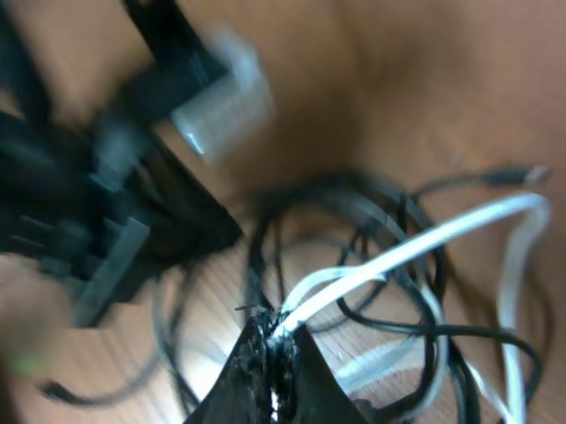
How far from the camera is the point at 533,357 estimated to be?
0.218 meters

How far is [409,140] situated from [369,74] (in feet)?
0.218

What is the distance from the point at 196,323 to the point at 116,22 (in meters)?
0.372

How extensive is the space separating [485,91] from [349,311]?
0.583 ft

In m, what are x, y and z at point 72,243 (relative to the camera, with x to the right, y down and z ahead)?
(-0.089, 0.013, 0.158)

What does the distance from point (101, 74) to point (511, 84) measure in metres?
0.405

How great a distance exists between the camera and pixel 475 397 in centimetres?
22.2

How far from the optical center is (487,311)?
0.232 meters

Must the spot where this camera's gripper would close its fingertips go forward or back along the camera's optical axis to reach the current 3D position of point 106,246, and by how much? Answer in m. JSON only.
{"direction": "forward", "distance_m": 0.070}

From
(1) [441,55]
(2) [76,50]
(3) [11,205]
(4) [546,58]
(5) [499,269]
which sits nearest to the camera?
(3) [11,205]

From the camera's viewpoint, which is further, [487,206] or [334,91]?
[334,91]

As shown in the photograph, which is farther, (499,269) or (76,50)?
(76,50)

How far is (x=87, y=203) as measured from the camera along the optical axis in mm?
160

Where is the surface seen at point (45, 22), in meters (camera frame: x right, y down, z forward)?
(-0.328, -0.261, 0.508)

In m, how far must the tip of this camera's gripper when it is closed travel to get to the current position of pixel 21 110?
0.114

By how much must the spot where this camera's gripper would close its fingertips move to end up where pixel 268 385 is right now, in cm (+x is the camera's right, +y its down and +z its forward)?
(0.2, -0.4, -2.8)

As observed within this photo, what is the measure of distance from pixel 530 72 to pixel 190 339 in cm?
30.9

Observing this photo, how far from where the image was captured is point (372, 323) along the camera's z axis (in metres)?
0.253

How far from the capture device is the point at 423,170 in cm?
26.8

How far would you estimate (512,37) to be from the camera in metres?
0.271

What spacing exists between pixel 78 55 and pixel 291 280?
1.298 feet

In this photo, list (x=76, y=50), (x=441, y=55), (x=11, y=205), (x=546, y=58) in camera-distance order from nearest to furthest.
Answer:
1. (x=11, y=205)
2. (x=546, y=58)
3. (x=441, y=55)
4. (x=76, y=50)

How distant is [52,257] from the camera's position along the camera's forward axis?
156mm

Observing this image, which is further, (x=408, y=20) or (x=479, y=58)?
(x=408, y=20)

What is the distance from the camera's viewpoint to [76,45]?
1.526 feet

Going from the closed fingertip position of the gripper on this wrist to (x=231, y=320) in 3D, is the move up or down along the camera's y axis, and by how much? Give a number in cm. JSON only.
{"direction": "down", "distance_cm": 4.8}

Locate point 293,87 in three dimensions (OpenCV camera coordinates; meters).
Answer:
(0.008, -0.106, 0.327)
